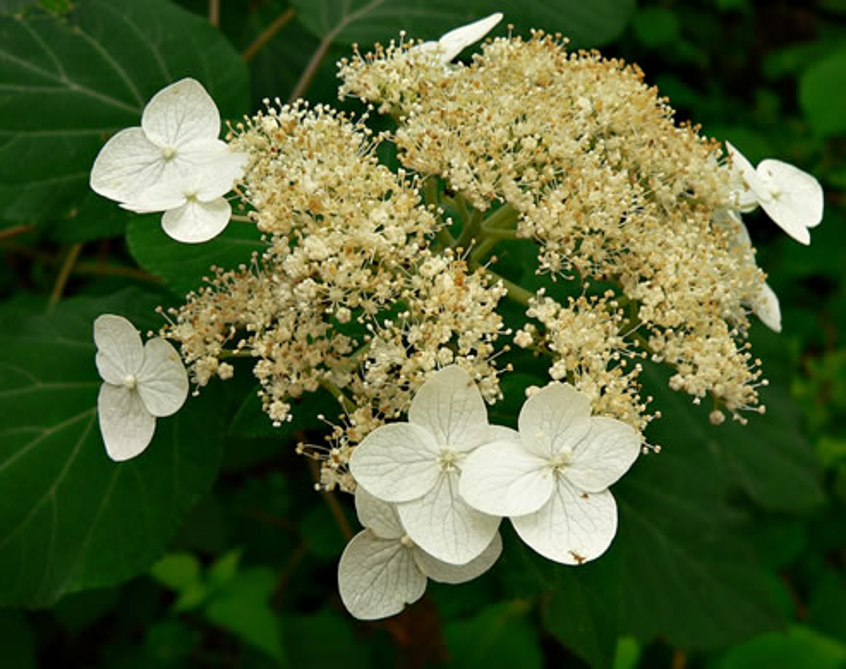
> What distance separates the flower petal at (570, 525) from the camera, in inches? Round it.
Estimated at 9 inches.
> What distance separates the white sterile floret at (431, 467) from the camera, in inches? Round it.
Estimated at 9 inches.
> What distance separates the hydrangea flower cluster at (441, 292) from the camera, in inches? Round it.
Estimated at 9 inches.
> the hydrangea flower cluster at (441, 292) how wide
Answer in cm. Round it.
I'd estimate 14 centimeters.
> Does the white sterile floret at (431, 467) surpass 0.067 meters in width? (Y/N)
N
